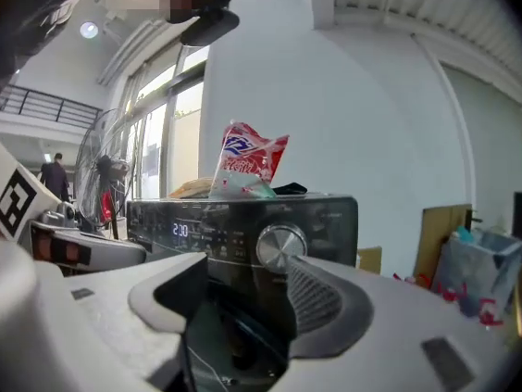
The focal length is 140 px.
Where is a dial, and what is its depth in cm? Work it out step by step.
Pixel: (280, 246)
Endpoints: (261, 263), (300, 227)
Span in the image = sqrt((300 - 261)^2 + (263 - 227)^2) = 53 px
Real span: about 6.8 cm
Distance = focal length * real span / span in the image = 140 * 6.8 / 53 = 18.0 cm
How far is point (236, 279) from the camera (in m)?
0.196
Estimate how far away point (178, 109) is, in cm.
182.4
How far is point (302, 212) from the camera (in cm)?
17.9
